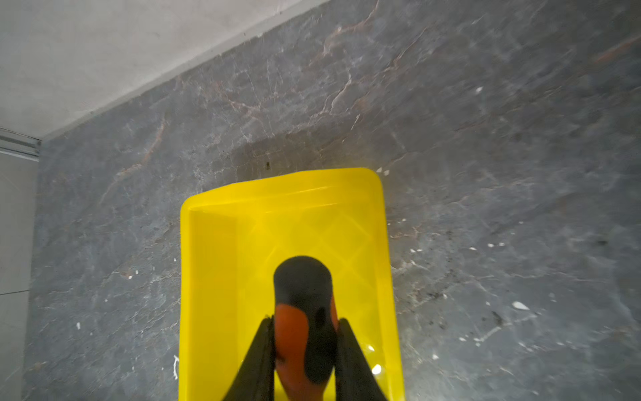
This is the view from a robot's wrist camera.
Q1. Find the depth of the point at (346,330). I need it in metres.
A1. Depth: 0.073 m.

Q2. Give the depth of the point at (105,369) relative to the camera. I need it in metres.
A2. Its depth is about 0.318 m.

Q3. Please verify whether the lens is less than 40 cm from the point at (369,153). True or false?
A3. true

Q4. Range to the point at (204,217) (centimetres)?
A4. 23.2 cm, roughly.

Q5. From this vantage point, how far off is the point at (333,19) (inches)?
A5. Approximately 10.9 in.

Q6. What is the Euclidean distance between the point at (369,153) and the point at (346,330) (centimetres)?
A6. Approximately 19.3 cm.

